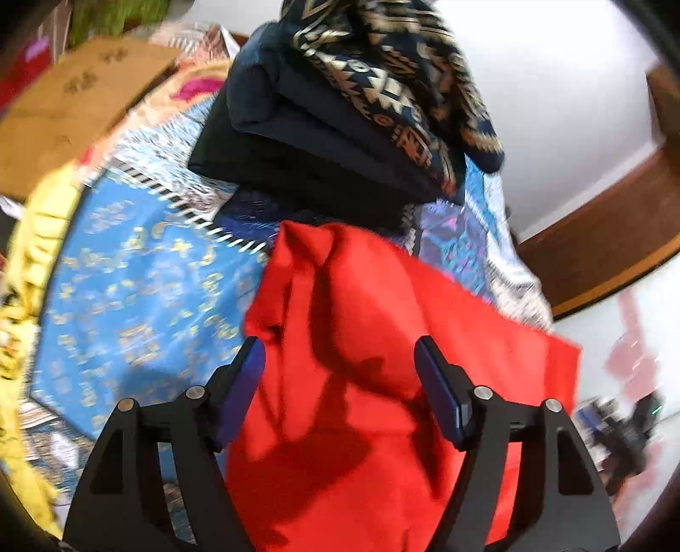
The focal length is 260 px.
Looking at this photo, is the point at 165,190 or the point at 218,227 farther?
the point at 218,227

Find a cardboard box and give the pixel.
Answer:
(77, 98)

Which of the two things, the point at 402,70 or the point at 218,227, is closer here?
the point at 402,70

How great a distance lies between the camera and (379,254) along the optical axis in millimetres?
176

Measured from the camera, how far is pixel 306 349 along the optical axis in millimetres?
165

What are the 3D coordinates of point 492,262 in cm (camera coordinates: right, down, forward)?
(27.5, -2.0, 41.6)

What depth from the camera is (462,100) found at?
124 mm

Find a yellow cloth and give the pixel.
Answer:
(26, 276)

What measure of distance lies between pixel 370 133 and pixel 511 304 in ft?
1.362

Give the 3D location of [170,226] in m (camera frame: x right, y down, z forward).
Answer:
(-0.124, -0.035, 0.158)

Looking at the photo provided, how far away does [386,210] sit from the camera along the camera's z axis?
0.828 ft

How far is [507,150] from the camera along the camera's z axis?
1.315 m

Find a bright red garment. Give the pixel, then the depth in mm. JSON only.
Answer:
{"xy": [361, 382], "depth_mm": 154}

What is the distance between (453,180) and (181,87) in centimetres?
42.3

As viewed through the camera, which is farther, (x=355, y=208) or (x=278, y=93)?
(x=355, y=208)

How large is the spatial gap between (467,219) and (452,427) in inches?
13.92

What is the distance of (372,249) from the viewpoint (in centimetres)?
17.6

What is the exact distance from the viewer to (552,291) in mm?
1524

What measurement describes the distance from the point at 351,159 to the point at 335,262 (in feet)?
0.257

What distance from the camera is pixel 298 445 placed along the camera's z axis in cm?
14.0
